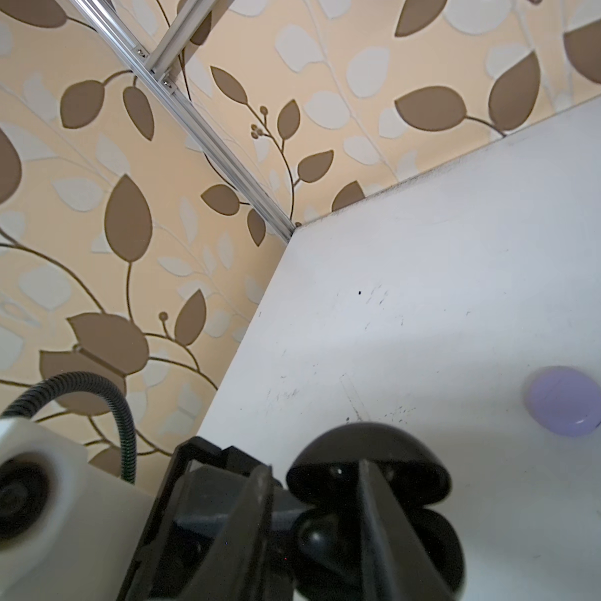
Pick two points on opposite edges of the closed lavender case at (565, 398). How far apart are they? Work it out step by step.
True size ~ 5.2 cm
Edges: (546, 428), (583, 373)
Size in pixels = sqrt((583 - 546)**2 + (428 - 373)**2) = 66 px
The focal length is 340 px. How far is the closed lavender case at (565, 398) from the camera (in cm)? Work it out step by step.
Depth = focal length * true size / size in pixels = 340 * 5.2 / 66 = 26.8 cm
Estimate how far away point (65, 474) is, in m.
0.102
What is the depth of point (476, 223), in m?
0.454
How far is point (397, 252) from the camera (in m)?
0.526
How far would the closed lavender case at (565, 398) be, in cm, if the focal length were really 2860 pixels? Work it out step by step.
Depth = focal length * true size / size in pixels = 2860 * 5.2 / 66 = 225.3 cm
